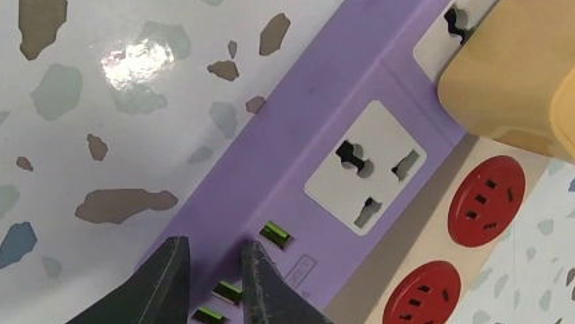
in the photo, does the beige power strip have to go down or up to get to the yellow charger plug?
Up.
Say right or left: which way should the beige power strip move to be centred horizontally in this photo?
Left.
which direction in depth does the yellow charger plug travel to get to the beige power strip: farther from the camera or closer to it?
Farther.
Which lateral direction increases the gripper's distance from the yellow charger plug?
Left.
